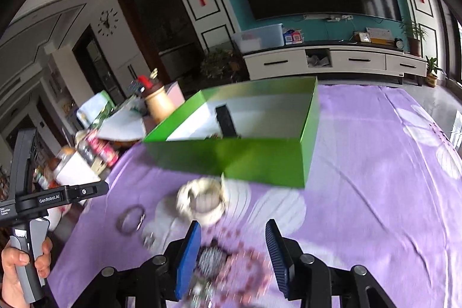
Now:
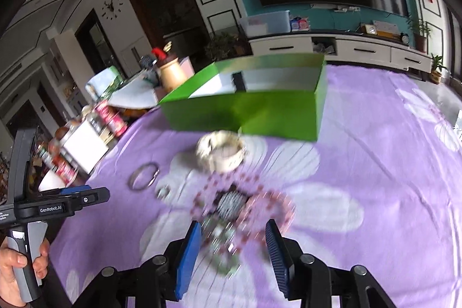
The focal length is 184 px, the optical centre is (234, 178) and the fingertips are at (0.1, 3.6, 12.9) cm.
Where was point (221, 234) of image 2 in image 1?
[201, 292]
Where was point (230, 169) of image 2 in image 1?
[211, 222]
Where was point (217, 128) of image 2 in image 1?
[201, 170]
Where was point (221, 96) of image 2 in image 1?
[199, 141]
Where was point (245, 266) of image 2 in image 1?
out of view
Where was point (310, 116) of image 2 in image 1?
[297, 162]
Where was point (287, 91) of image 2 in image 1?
[271, 139]
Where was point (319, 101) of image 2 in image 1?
[306, 146]
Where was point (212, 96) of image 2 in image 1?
[189, 141]
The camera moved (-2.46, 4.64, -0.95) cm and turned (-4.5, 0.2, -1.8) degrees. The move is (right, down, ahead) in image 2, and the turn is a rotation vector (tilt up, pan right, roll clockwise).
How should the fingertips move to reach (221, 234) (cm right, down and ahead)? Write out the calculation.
In image 1: (201, 292)
Lens distortion: too large to triangulate
Depth ~ 17.7 cm
Right of the camera ~ -1.3 cm
Down from the camera ~ 5.6 cm
From the fingertips = (right, down, depth) - fingertips = (-1.3, 5.6, 17.7) - (0.1, 3.6, 12.9) = (-1.4, 2.0, 4.8) cm
Between the fingers? no
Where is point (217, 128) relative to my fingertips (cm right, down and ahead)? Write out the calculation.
In image 1: (201, 170)
Lens distortion: too large to triangulate
Depth ~ 29.3 cm
Right of the camera ~ -2.8 cm
Down from the camera ~ -8.2 cm
From the fingertips = (right, down, depth) - fingertips = (-2.8, -8.2, 29.3) - (0.1, 3.6, 12.9) = (-2.9, -11.8, 16.4) cm
Between the fingers? no
